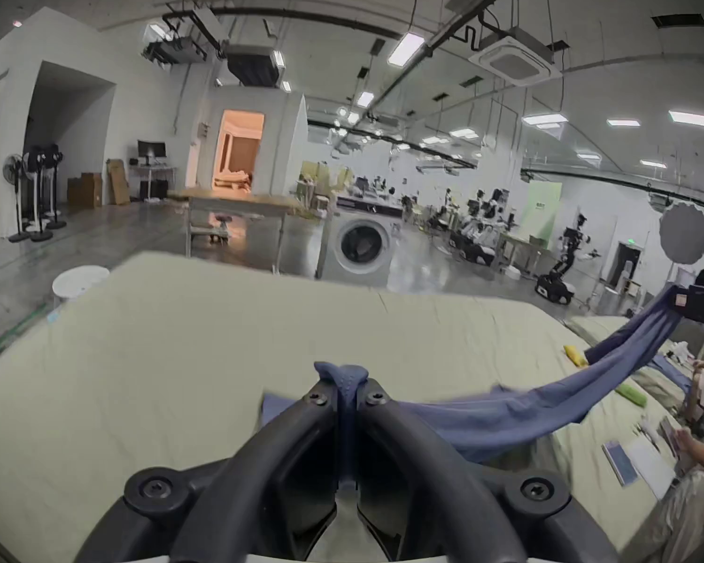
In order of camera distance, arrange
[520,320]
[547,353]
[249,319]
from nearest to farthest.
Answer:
1. [249,319]
2. [547,353]
3. [520,320]

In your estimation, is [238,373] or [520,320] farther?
[520,320]

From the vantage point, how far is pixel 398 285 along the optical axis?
300.7cm

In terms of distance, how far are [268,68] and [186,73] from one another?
2181 millimetres

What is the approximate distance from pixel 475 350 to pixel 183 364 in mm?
781

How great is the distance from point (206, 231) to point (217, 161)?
4580mm

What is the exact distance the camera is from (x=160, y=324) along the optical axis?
0.535 meters

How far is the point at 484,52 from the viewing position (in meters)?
2.455

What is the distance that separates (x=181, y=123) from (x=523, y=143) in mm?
9194

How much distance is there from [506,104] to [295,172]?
6.498 m

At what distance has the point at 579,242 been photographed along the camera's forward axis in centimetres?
336.8

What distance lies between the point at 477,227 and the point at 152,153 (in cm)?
707.8

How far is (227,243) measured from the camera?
303.0 cm

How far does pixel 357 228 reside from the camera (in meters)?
2.211

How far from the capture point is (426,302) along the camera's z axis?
1.049 m

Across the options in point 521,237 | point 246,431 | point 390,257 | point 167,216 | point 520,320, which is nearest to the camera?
point 246,431

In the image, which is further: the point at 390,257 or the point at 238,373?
the point at 390,257

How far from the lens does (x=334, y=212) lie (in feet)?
6.825

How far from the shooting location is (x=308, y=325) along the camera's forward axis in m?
0.716

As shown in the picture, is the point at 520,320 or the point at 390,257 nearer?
the point at 520,320

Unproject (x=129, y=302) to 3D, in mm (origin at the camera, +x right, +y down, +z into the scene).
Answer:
(-603, 68, 557)

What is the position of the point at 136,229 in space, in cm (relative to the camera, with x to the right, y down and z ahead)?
(-289.2, -65.6, 275.6)

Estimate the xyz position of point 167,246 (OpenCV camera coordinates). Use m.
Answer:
(-2.058, -0.367, 2.490)
